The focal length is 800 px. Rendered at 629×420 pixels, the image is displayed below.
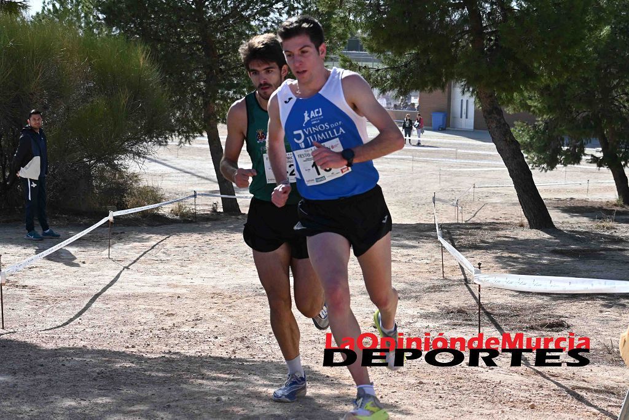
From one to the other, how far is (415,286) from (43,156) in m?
6.29

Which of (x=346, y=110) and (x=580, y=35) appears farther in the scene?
(x=580, y=35)

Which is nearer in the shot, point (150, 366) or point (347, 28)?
point (150, 366)

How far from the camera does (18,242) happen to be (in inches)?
472

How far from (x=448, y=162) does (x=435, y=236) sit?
21.3 metres

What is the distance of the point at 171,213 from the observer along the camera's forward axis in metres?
17.3

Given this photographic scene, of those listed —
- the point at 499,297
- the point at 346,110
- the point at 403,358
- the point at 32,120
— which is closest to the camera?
the point at 346,110

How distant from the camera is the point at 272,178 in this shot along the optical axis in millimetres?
4602

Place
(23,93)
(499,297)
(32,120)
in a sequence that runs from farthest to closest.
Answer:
(23,93) > (32,120) > (499,297)

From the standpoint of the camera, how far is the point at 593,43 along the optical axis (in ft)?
53.5

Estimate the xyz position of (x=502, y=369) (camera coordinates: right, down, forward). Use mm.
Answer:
(1220, 1034, 5191)

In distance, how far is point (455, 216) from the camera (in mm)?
19781

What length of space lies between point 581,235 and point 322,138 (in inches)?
426

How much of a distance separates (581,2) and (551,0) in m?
0.47

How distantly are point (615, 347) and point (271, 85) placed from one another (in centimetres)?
330

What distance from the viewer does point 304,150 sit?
161 inches

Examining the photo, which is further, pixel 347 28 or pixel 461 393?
pixel 347 28

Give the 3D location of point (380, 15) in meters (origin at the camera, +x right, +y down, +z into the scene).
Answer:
(1.13, -3.34, 13.71)

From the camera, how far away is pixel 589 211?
813 inches

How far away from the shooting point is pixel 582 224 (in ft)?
53.4

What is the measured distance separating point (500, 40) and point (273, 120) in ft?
31.7

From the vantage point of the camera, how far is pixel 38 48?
46.6 feet

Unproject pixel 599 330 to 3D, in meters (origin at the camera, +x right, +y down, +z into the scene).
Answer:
(2.33, 0.98, 6.52)
